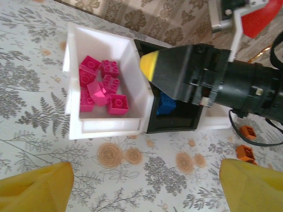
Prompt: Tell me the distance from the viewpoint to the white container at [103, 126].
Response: Maybe 24.8 cm.

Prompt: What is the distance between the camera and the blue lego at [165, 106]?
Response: Estimated at 33.4 cm.

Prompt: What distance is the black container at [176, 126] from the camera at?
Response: The black container at [176, 126] sits about 32.4 cm away.

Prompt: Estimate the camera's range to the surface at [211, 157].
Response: The camera is 37.0 cm from the surface at [211, 157].

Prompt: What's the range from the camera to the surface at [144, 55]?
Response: It's roughly 20.6 cm from the lens.

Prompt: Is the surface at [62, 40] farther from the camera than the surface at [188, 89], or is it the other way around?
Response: The surface at [62, 40] is further away.

